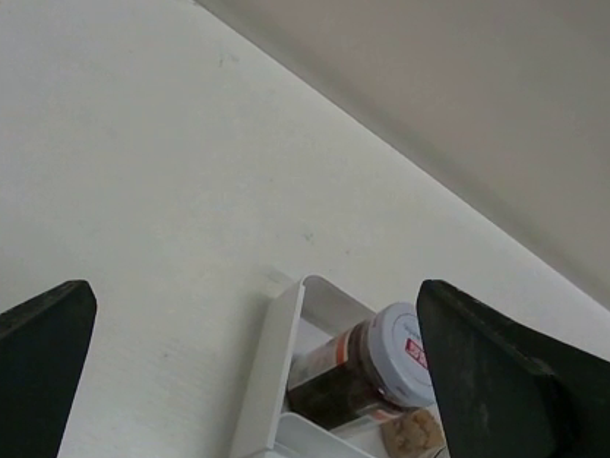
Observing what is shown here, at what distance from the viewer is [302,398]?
367mm

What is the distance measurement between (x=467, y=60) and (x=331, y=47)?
146mm

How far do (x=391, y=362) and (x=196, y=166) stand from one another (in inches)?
8.73

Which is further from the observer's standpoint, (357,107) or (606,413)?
(357,107)

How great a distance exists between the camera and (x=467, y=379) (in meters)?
0.114

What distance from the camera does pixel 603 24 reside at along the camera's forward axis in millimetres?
574

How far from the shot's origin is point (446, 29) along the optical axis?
0.599 meters

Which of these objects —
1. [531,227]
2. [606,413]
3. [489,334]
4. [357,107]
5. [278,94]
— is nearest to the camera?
[606,413]

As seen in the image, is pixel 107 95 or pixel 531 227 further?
pixel 531 227

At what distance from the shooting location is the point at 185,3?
1.819ft

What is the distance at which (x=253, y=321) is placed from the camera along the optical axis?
1.310ft

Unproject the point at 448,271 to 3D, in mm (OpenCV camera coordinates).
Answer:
(147, 44, 599)

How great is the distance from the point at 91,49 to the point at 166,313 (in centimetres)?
22.8

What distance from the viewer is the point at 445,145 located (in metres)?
0.699

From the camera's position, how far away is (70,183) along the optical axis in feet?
1.191

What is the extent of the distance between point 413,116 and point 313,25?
0.519 feet

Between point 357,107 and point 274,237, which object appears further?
point 357,107

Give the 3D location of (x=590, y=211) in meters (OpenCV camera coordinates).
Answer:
(0.360, -0.022, 0.739)

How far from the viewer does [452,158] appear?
71.1cm

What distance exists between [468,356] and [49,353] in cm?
8.6

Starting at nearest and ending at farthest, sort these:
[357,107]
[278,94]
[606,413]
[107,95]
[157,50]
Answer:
[606,413]
[107,95]
[157,50]
[278,94]
[357,107]

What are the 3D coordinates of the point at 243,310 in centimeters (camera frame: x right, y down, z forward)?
(-4.3, 5.7, 39.8)

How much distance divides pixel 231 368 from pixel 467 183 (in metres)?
0.463
